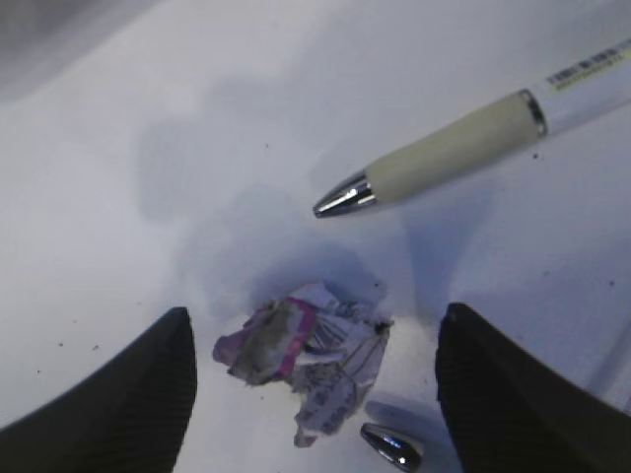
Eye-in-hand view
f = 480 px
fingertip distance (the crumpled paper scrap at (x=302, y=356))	1.2 cm.
